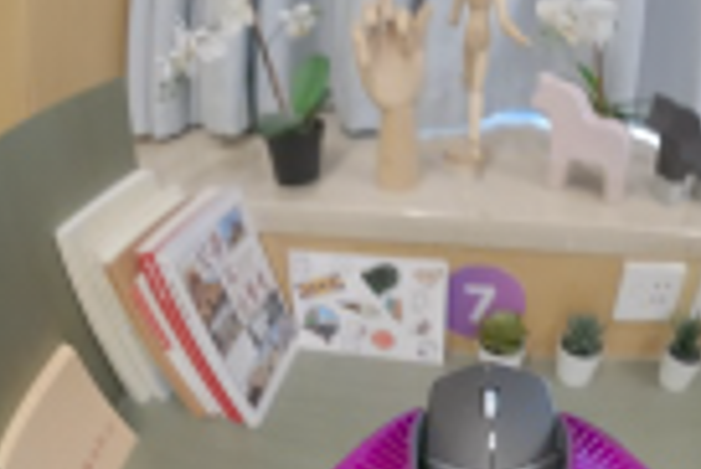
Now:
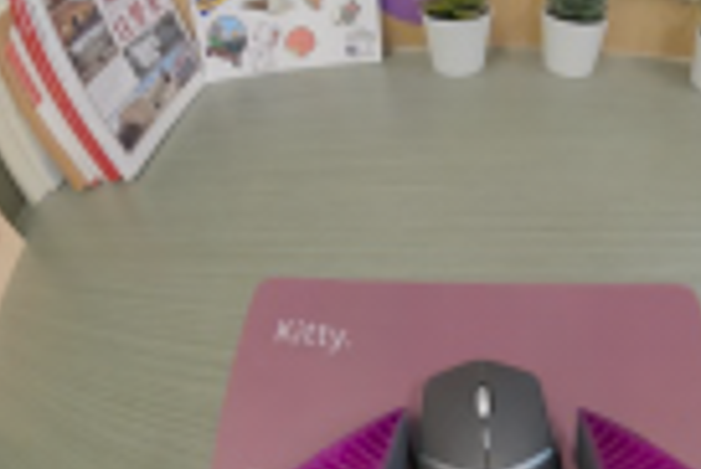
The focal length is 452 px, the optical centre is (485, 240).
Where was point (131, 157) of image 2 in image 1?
[255, 410]
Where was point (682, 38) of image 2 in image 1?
[656, 344]
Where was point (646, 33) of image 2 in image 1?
[629, 344]
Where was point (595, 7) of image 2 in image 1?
[595, 344]
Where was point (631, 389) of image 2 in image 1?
out of view
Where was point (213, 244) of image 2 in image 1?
out of view
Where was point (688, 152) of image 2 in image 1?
[647, 442]
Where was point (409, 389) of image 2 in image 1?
out of view
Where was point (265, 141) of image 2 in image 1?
[367, 424]
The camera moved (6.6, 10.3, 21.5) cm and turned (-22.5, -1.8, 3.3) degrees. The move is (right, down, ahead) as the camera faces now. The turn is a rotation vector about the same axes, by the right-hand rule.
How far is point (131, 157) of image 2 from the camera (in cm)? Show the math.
Same point in image 1: (255, 410)
Lens distortion: too large to triangulate
Depth ≈ 31.0 cm
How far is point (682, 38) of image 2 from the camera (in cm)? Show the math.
Same point in image 1: (656, 344)
Lens distortion: too large to triangulate
Depth ≈ 40.7 cm
